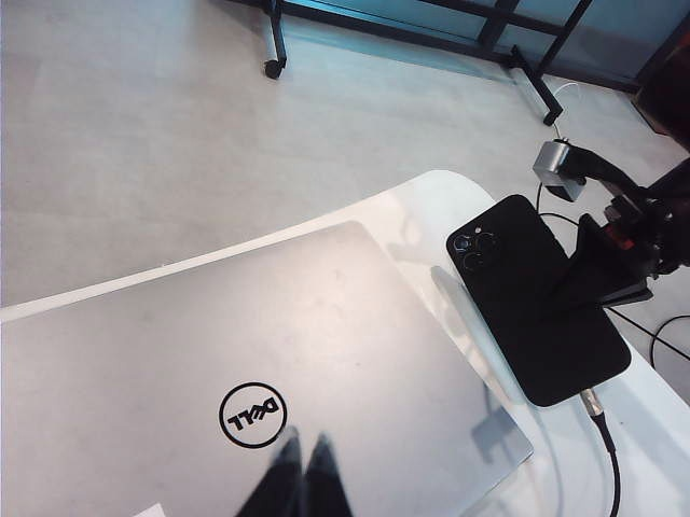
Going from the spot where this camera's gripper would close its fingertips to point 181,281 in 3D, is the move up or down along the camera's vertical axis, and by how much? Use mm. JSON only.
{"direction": "up", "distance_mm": 23}

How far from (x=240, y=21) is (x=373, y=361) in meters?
2.014

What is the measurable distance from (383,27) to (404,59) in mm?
179

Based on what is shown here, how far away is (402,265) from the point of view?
1.445ft

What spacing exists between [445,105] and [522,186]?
0.504 meters

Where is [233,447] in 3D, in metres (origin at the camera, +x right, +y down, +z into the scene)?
(-0.069, 0.107, 0.280)

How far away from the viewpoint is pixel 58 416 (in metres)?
0.262

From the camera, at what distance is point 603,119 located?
8.215 ft

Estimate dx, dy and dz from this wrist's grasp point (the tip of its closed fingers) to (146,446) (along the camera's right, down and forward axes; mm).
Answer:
(-103, 63, 171)

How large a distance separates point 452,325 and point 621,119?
8.698 ft

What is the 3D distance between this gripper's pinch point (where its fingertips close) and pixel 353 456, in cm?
22.0

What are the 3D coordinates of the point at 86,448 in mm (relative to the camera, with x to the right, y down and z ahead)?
(-139, 99, 256)

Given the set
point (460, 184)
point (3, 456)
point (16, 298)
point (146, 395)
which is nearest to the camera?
point (3, 456)

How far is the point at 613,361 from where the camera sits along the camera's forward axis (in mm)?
346

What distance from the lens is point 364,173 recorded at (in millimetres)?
1627

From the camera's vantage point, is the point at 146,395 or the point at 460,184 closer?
the point at 146,395

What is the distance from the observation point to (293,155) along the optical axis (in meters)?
1.572

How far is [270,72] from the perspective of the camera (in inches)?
70.71

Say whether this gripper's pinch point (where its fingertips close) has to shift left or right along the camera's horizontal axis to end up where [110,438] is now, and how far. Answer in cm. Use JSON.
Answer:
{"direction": "left", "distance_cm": 12.1}

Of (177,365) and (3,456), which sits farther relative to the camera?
(177,365)

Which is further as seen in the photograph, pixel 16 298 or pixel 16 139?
pixel 16 139

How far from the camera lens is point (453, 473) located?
0.313 m

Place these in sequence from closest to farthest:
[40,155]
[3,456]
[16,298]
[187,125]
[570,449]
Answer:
[3,456] < [570,449] < [16,298] < [40,155] < [187,125]

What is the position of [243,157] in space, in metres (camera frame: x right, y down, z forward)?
(-0.338, -0.311, 1.490)

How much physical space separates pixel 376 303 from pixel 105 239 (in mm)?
997

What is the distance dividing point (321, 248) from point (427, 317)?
0.101 m

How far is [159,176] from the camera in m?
1.338
